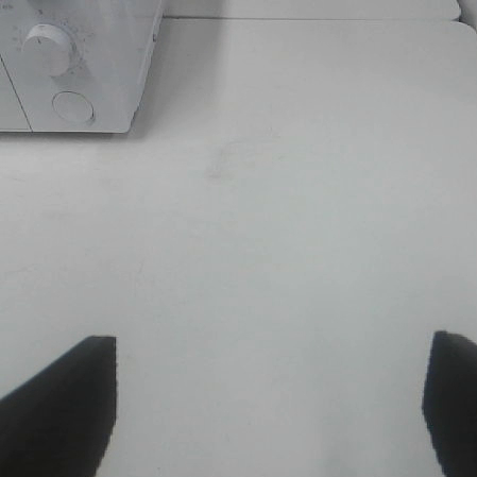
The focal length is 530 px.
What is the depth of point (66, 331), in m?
0.39
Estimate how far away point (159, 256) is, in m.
0.43
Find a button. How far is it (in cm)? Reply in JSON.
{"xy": [72, 106], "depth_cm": 48.6}
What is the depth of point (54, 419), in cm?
8.7
